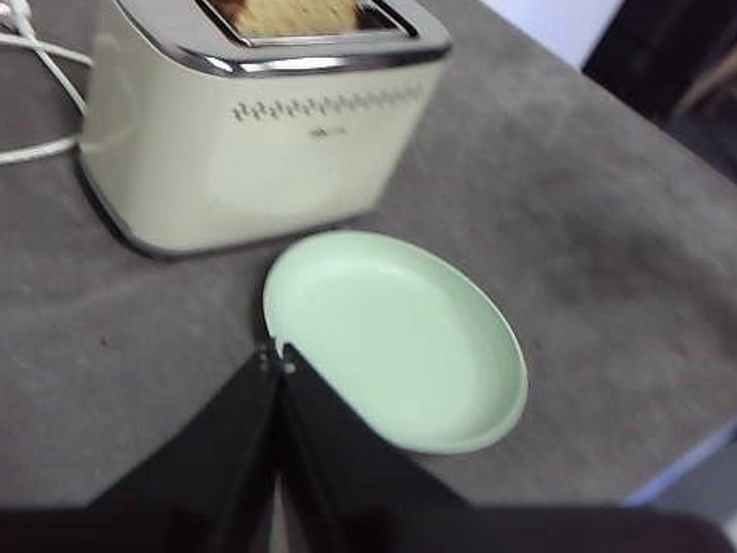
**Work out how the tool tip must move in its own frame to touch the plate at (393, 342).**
right: 8.6 cm, down: 20.2 cm, forward: 36.9 cm

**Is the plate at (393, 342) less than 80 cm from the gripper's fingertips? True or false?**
true

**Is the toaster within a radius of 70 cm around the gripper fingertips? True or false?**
true

